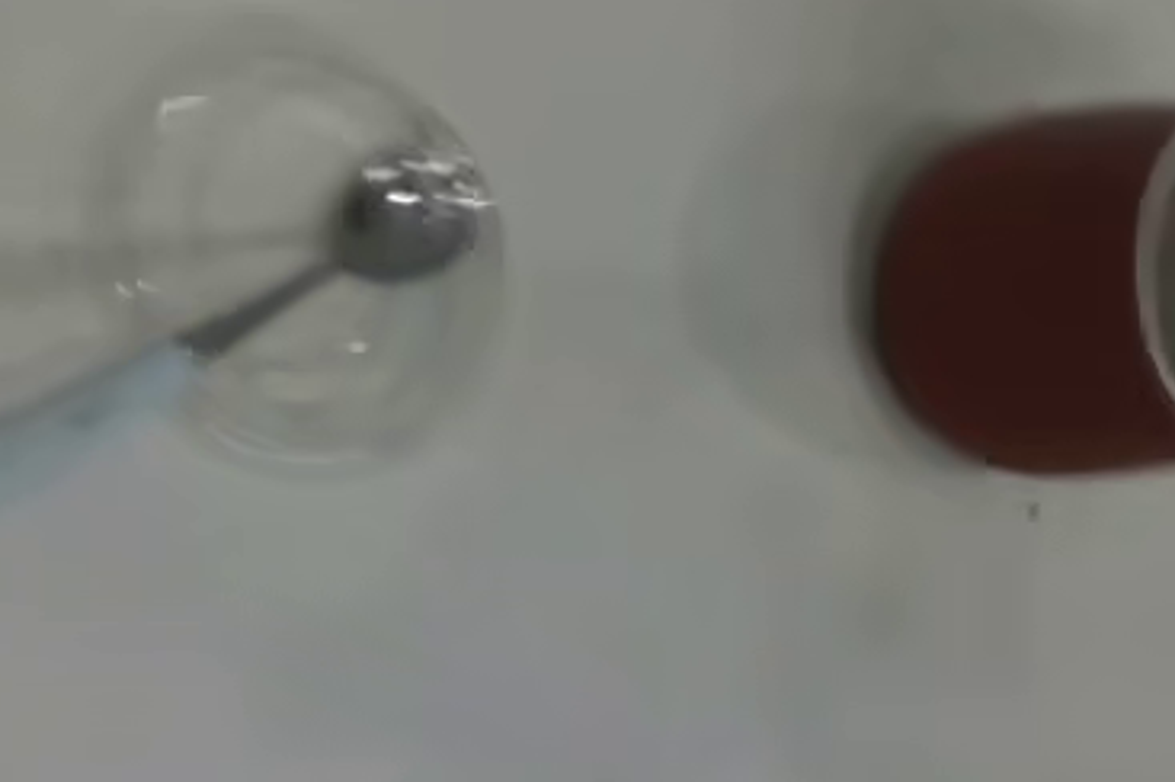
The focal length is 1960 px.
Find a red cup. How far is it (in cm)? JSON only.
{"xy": [1077, 293], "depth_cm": 44.9}
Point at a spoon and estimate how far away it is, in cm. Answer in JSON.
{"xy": [148, 379], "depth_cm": 38.9}
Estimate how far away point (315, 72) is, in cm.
41.1
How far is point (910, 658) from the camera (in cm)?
51.8
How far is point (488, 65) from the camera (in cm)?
43.6
